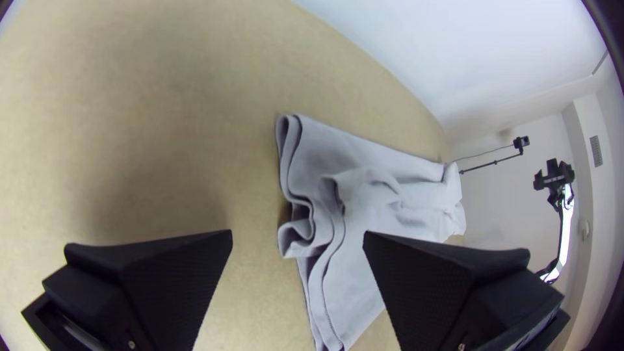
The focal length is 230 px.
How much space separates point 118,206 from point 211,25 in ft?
0.520

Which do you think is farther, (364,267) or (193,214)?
(364,267)

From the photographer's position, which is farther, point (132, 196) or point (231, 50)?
point (231, 50)

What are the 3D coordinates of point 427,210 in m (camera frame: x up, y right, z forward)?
(-0.059, 0.233, 0.354)

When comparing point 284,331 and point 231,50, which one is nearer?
point 284,331

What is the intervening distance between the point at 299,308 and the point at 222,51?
0.208m

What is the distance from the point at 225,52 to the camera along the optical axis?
15.4cm

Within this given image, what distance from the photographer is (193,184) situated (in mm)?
120

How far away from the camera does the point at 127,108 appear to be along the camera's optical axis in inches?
3.85

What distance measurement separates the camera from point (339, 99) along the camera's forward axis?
251 mm

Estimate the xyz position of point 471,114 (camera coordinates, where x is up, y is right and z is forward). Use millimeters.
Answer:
(311, 855, 828)

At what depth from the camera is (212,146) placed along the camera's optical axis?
13.3 centimetres

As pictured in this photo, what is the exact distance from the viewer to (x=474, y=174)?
4.552 ft

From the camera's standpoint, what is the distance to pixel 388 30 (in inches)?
13.21

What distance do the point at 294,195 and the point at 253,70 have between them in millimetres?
108

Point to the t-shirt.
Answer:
(345,195)

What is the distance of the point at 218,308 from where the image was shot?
11.0 cm

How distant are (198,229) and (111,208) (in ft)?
0.170
